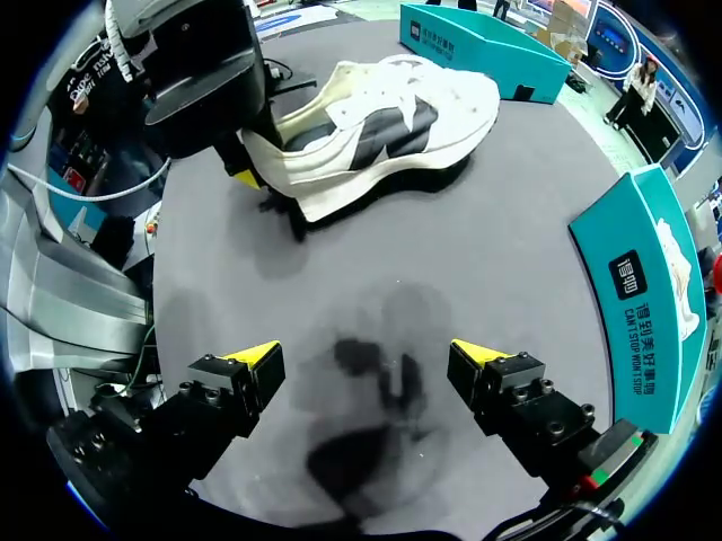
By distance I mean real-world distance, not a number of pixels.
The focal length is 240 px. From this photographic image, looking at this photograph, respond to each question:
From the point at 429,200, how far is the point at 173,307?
1.238ft

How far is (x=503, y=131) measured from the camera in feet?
1.07

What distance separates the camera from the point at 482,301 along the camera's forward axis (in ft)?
0.78

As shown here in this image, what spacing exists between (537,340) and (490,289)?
91 millimetres

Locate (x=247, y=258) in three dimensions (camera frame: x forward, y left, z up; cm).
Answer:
(26.8, 14.5, 0.1)

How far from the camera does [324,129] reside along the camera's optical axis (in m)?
0.23

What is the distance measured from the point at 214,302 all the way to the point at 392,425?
0.25 m

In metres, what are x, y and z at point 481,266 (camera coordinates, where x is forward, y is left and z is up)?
(0.250, -0.131, -0.008)

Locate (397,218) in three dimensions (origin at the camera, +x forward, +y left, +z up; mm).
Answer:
(276, -37, 49)

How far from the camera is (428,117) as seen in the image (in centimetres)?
20.3

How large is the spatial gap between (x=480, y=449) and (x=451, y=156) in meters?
0.32

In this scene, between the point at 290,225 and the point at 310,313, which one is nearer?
the point at 310,313

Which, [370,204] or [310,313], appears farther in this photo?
[370,204]

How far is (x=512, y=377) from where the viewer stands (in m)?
0.07

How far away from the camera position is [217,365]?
66 millimetres

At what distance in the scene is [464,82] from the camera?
199 millimetres

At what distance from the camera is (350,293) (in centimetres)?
24.8

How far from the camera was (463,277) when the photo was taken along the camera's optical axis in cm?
24.7

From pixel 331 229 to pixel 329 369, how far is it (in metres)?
0.16

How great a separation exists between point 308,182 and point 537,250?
28.5 cm

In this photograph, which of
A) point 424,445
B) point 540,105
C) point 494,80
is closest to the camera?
point 424,445

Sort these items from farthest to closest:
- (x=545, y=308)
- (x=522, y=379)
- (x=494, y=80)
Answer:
(x=494, y=80)
(x=545, y=308)
(x=522, y=379)

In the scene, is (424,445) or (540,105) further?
(540,105)
